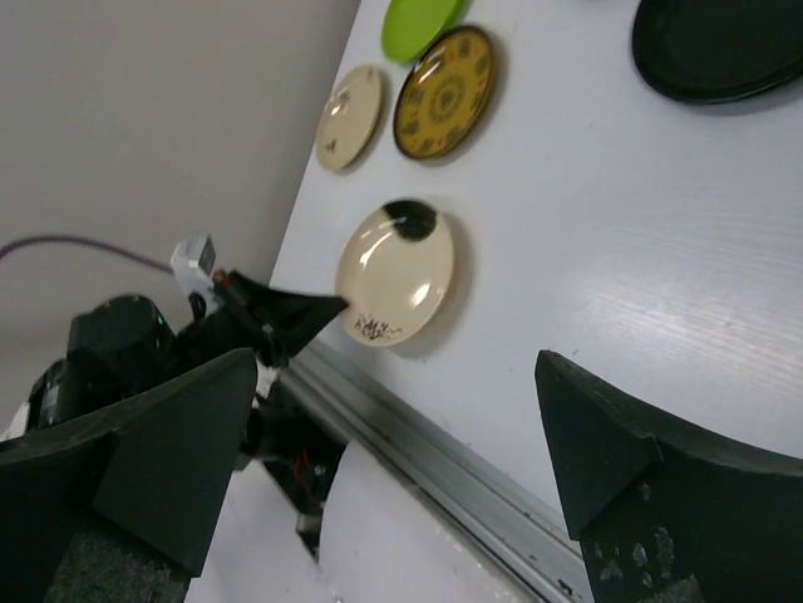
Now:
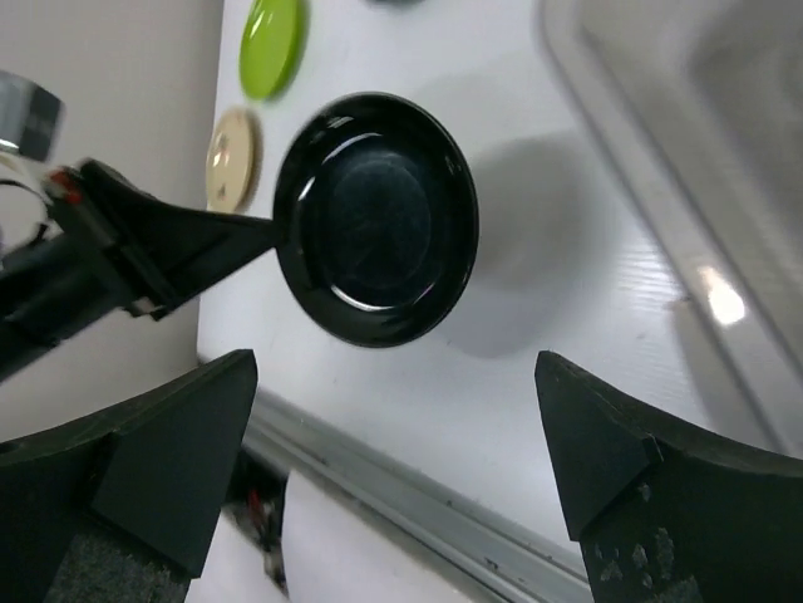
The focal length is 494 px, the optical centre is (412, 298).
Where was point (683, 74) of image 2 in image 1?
out of view
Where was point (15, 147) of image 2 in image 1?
moved
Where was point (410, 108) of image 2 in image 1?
moved
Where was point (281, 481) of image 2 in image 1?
[339, 448]
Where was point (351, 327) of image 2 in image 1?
moved
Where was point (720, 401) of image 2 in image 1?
out of view
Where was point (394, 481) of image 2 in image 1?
[470, 478]
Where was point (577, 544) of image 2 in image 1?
on the gripper
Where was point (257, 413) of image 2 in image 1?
[321, 373]
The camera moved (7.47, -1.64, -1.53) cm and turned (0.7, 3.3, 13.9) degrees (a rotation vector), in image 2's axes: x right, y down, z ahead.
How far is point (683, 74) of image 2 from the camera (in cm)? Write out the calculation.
Match in image 1: out of view, so can't triangulate
Depth by eye: about 25.8 cm
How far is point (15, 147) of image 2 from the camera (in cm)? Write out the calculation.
Match in image 1: it moved, so can't triangulate
Depth by eye: about 27.3 cm
